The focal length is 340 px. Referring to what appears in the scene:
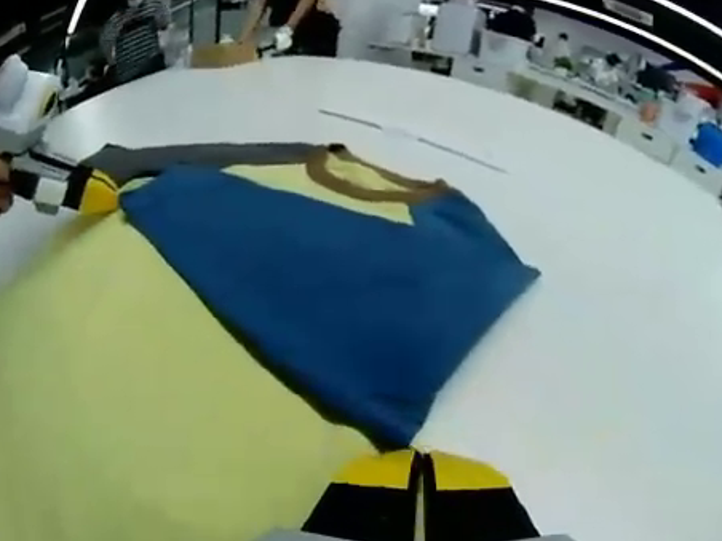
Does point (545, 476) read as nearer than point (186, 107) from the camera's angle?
Yes

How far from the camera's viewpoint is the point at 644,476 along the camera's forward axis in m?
0.090

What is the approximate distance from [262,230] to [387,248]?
0.080 meters

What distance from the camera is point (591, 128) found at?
25.56 inches

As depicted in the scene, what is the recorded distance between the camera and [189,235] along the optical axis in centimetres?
20.7

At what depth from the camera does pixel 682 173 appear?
1281 millimetres

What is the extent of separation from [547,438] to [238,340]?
14.6cm

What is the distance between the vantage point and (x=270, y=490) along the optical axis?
0.336ft

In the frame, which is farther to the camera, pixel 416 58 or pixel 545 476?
pixel 416 58

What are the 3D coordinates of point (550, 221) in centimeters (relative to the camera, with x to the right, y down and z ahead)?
(16.2, -4.6, 26.0)

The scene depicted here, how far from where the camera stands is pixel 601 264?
0.703 feet

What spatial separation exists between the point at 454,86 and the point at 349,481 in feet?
2.819

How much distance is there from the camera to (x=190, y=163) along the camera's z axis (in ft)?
1.034

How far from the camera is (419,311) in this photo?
165 mm

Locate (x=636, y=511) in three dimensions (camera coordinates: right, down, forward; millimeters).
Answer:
(113, 103, 79)

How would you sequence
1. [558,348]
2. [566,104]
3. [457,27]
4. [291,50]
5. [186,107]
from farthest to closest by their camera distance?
[566,104]
[457,27]
[291,50]
[186,107]
[558,348]

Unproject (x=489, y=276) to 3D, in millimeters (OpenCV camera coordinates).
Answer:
(76, 3, 190)

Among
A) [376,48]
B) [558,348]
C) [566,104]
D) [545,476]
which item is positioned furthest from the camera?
[566,104]

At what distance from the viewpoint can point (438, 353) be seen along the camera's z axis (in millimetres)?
147

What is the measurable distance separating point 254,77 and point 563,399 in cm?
91.8

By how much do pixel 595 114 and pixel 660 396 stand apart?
4.515m

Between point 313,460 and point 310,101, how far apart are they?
21.42 inches

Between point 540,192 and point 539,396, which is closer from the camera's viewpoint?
point 539,396
